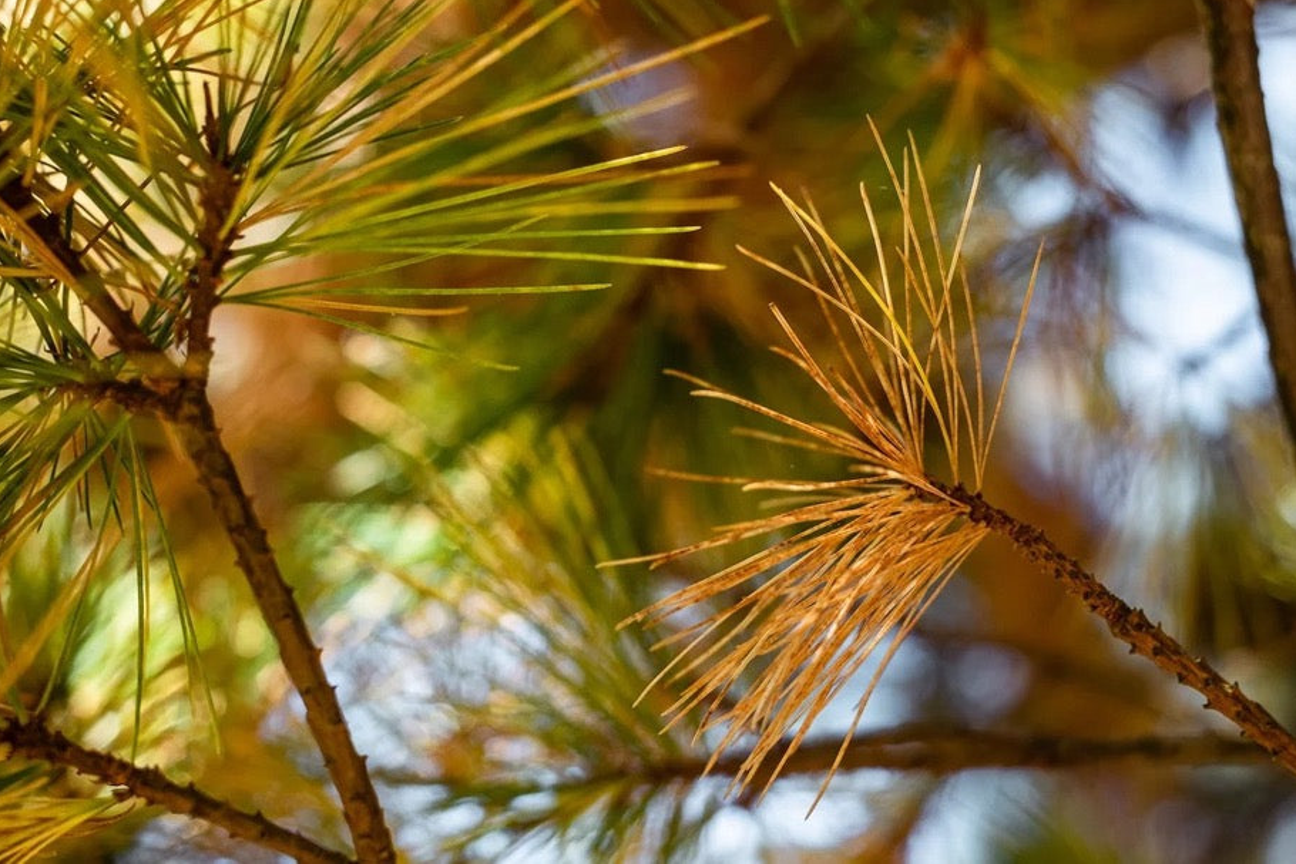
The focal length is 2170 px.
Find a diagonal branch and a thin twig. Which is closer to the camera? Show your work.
Diagonal branch: at (221, 484), depth ≈ 61.4 cm
Thin twig: at (966, 759), depth ≈ 81.1 cm
Depths: 61.4 < 81.1
Closer to the camera: diagonal branch
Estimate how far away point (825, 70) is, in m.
1.06
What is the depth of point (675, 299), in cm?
98.7
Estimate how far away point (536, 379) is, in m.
0.99
